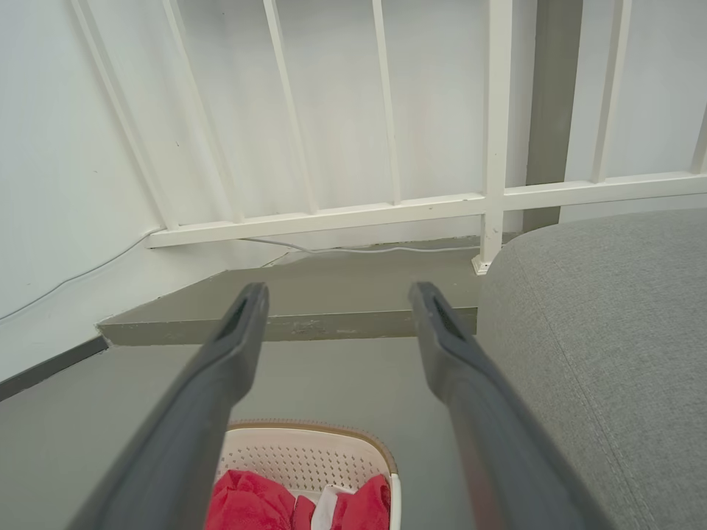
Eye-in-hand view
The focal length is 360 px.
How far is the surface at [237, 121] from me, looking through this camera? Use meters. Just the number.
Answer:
0.972
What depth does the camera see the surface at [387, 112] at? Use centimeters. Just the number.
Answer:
72.4
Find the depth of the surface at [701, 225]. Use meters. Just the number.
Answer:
0.383
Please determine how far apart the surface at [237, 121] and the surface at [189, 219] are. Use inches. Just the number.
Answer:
12.0
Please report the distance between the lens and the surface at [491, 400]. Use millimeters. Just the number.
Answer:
75
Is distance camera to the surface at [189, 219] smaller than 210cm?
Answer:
Yes.
